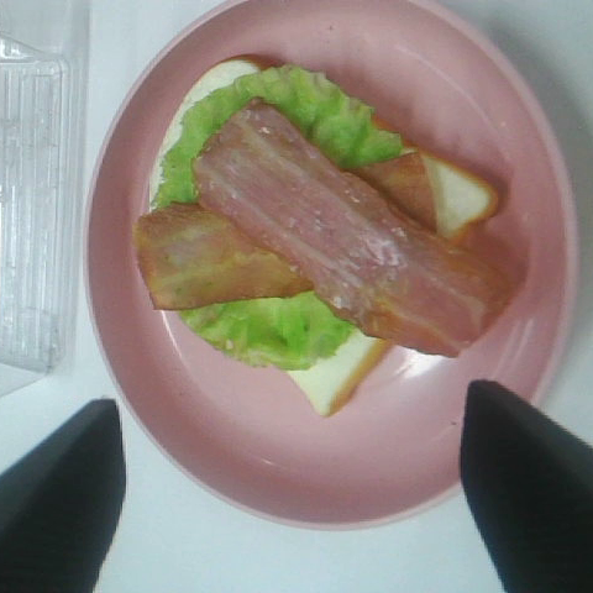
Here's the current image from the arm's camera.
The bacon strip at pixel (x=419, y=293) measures 41 mm across.
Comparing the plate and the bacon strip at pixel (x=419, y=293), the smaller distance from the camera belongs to the bacon strip.
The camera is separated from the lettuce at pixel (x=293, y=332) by 241 mm.
